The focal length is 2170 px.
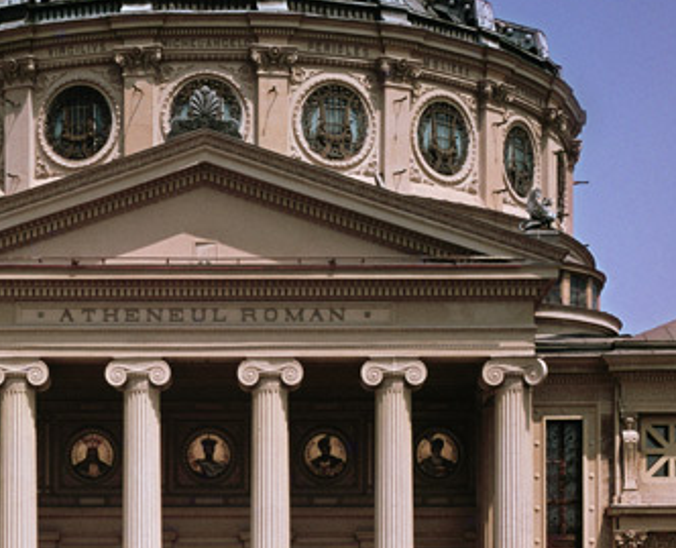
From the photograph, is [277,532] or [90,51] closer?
[277,532]

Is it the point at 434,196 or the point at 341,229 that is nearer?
the point at 341,229

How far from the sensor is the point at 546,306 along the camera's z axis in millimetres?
78502

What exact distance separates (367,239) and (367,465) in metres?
9.33

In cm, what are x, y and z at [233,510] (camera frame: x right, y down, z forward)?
(-333, 751, 6872)

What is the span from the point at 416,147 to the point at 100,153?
36.2 ft

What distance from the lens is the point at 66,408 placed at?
6872cm

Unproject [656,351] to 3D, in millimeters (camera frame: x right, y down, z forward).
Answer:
(10023, 2447, 68867)

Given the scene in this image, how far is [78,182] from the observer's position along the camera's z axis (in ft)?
203

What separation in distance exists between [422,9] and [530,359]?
21129 mm

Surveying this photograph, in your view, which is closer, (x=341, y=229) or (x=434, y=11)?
(x=341, y=229)

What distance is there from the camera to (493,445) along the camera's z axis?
6362cm

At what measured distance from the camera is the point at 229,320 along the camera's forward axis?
204 feet

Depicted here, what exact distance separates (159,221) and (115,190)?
64.2 inches

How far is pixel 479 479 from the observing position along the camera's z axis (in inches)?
2669

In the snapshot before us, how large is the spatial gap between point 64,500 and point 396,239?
47.2ft

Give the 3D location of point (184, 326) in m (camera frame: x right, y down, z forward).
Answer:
(-4.41, 1.52, 62.13)

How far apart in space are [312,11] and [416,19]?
381cm

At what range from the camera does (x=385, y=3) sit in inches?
3038

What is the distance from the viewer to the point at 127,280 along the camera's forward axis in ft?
202

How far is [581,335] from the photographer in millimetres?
78144
